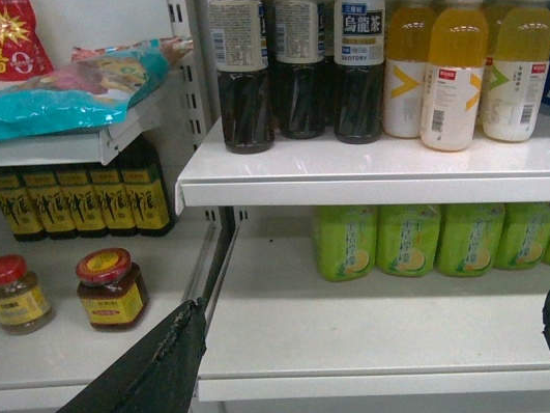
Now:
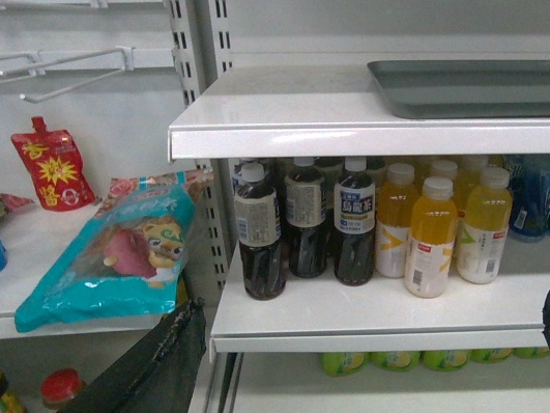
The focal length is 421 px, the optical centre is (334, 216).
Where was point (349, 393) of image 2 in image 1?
[351, 298]
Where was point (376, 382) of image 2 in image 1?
[383, 287]
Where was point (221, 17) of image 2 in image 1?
out of view
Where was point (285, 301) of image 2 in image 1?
[272, 155]
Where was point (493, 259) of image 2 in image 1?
[530, 105]
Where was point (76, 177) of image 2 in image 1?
[28, 39]
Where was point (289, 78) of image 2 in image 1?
out of view
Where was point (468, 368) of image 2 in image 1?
[490, 277]
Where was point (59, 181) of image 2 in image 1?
[7, 40]
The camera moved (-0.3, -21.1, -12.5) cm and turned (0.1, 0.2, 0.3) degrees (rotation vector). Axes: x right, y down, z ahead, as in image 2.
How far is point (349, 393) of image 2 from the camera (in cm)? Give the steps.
Same point in image 1: (351, 298)
Lens distortion: small
Corrected for the turn = (351, 298) rotated by (-0.1, -0.2, -0.3) degrees = (350, 299)
Disparity in y = 299 − 393 = -94 px
Pixels from centre = 299 − 216 = 83 px
Depth = (focal length × move down − pixels from centre × move ahead) / disparity = (421 × (-21.1) − 83 × (-12.5)) / (-94) = (-8883.1 − (-1037.5)) / (-94) = -7845.6 / (-94) = 83.5 cm
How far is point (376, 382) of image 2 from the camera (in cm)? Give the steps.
Same point in image 1: (383, 287)
Lens distortion: small
Corrected for the turn = (383, 287) rotated by (-0.1, -0.2, -0.3) degrees = (382, 287)
Disparity in y = 287 − 382 = -95 px
Pixels from centre = 287 − 216 = 71 px
Depth = (focal length × move down − pixels from centre × move ahead) / disparity = (421 × (-21.1) − 71 × (-12.5)) / (-95) = (-8883.1 − (-887.5)) / (-95) = -7995.6 / (-95) = 84.2 cm
